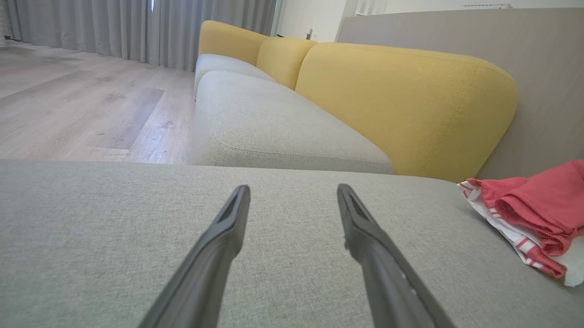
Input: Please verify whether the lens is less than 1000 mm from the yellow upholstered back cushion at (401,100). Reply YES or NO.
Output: YES
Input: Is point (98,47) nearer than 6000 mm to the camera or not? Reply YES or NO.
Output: YES
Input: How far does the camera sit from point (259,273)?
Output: 162 mm
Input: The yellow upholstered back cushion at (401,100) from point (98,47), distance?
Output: 3562 mm
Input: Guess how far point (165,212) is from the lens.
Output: 196 mm
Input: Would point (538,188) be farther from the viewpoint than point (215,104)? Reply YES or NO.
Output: NO
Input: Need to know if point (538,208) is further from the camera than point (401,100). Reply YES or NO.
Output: NO
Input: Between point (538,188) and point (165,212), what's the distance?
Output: 469 mm
